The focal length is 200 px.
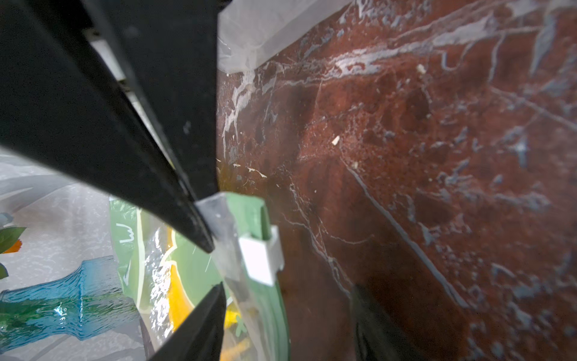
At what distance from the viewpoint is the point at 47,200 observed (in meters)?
0.481

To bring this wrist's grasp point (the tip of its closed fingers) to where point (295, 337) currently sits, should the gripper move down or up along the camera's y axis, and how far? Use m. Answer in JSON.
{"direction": "down", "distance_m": 0.046}

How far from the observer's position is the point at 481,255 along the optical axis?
0.068 m

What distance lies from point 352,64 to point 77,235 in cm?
76.4

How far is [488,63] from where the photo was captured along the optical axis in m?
0.067

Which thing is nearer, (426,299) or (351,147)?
(426,299)

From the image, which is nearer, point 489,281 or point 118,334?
point 489,281

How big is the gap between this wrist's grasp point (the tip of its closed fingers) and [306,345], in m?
0.055

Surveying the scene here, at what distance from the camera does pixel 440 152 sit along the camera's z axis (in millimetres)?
76

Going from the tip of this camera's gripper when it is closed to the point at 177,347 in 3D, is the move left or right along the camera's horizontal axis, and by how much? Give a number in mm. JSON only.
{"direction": "left", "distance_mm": 34}

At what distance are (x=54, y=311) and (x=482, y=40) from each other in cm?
55.1

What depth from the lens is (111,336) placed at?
570 millimetres

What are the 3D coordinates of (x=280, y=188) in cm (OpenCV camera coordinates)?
(-0.5, 0.6, 14.2)

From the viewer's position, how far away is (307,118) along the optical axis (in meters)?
0.124

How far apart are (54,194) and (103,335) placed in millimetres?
389

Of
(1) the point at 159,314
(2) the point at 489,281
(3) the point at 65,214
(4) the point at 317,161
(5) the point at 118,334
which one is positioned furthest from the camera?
(5) the point at 118,334

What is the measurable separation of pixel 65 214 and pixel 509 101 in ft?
2.562

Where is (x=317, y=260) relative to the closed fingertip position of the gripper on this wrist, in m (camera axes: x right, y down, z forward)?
(0.017, -0.006, 0.023)

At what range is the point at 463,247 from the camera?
7.1 cm

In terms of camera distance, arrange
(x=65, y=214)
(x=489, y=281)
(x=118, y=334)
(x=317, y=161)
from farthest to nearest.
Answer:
(x=118, y=334), (x=65, y=214), (x=317, y=161), (x=489, y=281)

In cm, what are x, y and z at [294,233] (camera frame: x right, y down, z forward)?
(0.4, 3.3, 13.2)

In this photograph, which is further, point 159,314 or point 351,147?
point 159,314

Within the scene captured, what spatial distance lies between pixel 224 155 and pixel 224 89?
0.204 ft

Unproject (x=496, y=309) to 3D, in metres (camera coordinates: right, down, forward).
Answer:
(0.068, 0.040, 0.065)

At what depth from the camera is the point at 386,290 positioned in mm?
90

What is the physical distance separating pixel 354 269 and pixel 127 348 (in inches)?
30.29

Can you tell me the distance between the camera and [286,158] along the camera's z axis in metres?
0.137
